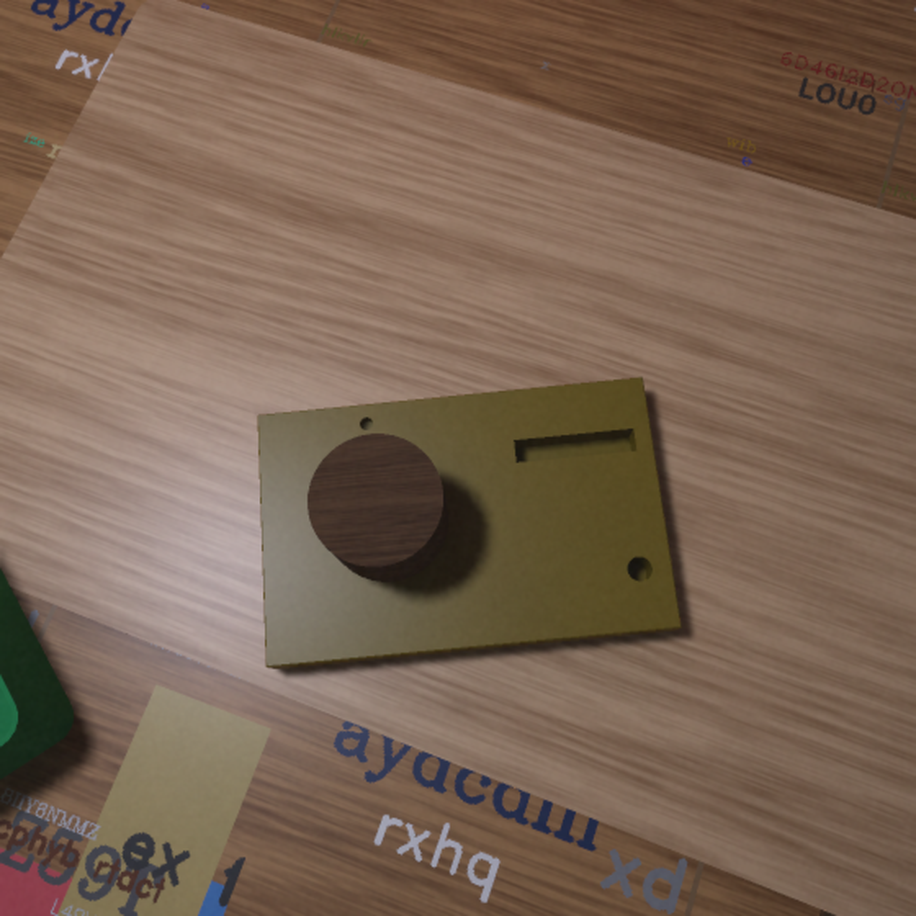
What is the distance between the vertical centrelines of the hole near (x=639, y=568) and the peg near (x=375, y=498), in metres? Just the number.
0.09
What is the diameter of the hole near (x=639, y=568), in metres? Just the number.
0.01
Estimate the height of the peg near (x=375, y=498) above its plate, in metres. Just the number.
0.04
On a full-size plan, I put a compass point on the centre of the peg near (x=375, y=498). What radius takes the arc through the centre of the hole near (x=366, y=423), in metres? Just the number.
0.04
